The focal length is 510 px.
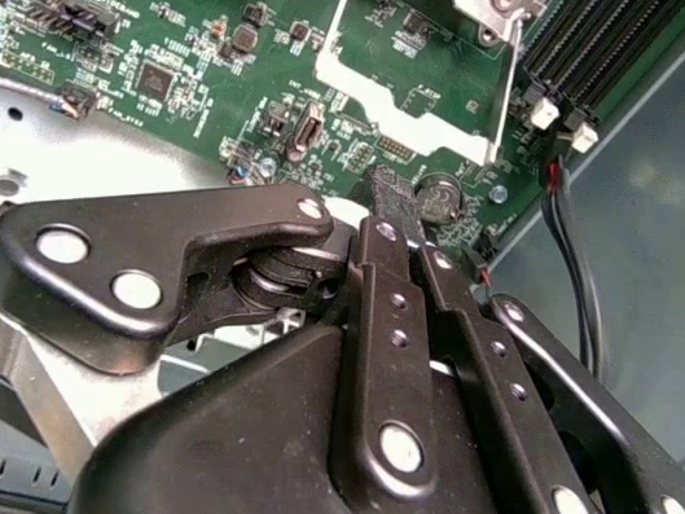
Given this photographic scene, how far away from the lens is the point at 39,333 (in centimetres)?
6.9

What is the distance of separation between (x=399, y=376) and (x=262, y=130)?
0.15 meters

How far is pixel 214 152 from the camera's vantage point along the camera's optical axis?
0.21 meters

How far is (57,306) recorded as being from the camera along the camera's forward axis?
6.5 centimetres

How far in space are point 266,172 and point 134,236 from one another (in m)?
0.14

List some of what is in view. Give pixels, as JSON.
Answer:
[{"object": "raised cover", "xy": [329, 55]}]

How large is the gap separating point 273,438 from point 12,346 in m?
0.04

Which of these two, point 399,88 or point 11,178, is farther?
point 11,178

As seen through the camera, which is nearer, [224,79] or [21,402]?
[21,402]

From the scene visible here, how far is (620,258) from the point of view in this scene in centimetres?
17.6

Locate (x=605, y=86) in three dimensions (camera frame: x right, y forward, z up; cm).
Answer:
(10.0, 19.1, 6.5)

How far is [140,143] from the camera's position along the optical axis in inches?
8.57

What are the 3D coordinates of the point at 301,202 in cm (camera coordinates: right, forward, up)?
(-0.9, 11.5, 1.2)

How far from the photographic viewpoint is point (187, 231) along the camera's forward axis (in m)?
0.09

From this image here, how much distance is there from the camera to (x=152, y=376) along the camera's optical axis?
73 millimetres

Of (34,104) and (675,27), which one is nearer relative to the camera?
(675,27)

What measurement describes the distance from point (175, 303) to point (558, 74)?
172 millimetres

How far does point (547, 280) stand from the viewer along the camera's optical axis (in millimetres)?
204
